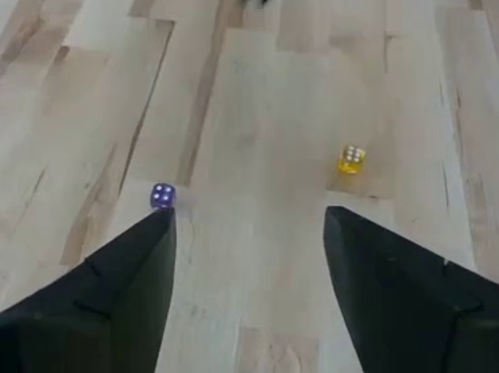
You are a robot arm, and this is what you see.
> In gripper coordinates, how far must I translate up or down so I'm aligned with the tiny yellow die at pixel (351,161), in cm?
Move 5.0 cm down.
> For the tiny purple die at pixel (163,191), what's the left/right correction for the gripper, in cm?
It comes to 4.3 cm left.
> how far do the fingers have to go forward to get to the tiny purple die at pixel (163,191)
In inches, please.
6.1 in from the fingertips.
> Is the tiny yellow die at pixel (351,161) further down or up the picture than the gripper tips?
The tiny yellow die at pixel (351,161) is further up in the picture.
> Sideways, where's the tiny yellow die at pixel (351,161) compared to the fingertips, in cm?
That's 7.9 cm right.
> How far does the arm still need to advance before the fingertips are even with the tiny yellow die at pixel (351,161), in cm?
Around 16.7 cm forward.
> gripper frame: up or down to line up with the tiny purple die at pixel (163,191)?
It's down in the gripper's frame.
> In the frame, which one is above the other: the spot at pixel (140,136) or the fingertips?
In the frame, the spot at pixel (140,136) is above the fingertips.
